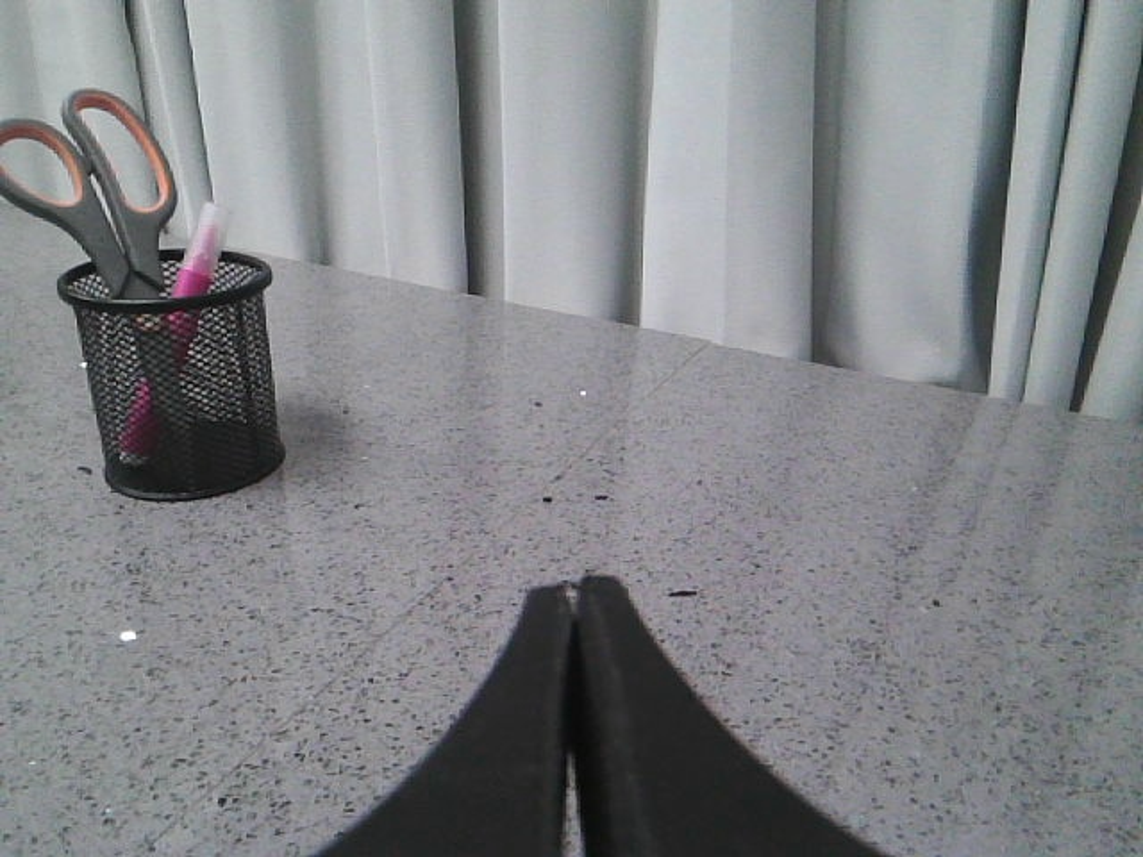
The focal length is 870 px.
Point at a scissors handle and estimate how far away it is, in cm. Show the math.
Position in the image: (136, 222)
Opposite edges: (104, 196), (169, 166)
Span in the image = √((169 − 104)² + (196 − 166)²) = 72 px
Actual span ≈ 3.4 cm
Depth = focal length × actual span ÷ span in the image = 870 × 3.4 ÷ 72 = 41.1 cm
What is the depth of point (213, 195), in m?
0.814
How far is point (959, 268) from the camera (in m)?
0.588
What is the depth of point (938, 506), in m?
0.434
